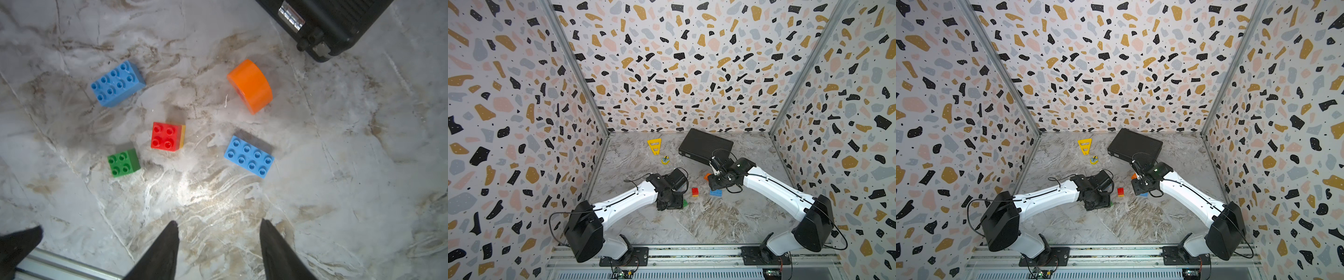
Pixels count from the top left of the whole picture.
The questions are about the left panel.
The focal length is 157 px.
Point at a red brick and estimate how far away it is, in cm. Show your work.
Pixel: (166, 135)
Endpoints: (166, 150), (169, 124)
Size in pixels = √((169 − 166)² + (150 − 124)²) = 26 px
Actual size ≈ 3.1 cm
Distance from the camera = focal length × actual size ÷ size in pixels = 157 × 3.1 ÷ 26 = 18.7 cm
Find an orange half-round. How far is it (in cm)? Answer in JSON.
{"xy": [250, 85], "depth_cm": 19.0}
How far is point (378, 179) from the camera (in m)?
0.229
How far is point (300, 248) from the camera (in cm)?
24.5
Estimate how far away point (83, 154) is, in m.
0.248
